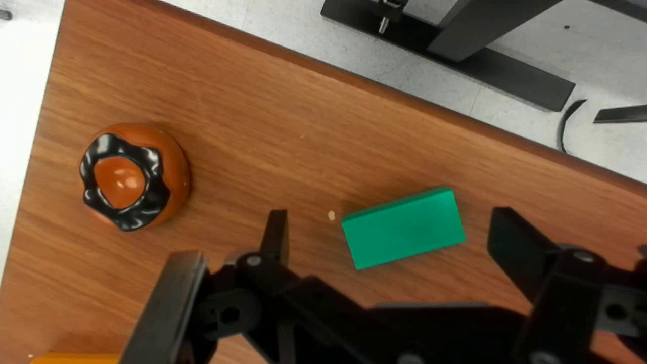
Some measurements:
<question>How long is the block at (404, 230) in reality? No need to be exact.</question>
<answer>0.06 metres</answer>
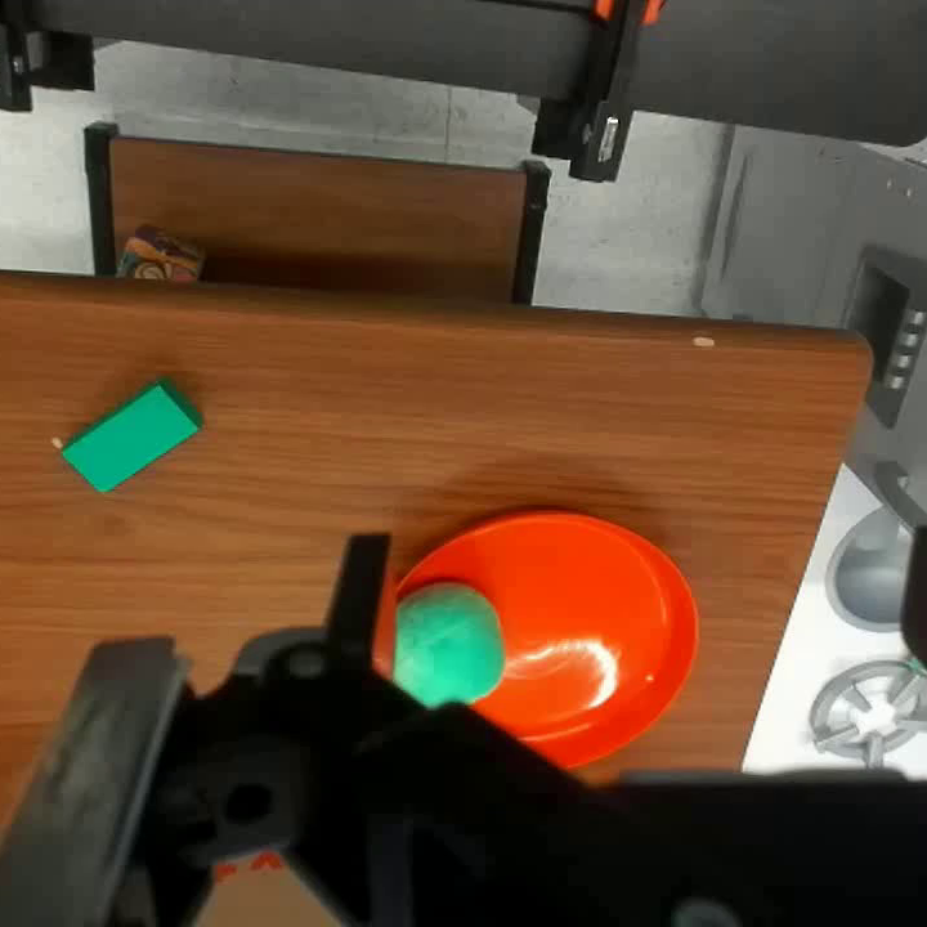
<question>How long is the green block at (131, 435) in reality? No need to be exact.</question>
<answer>0.07 metres</answer>
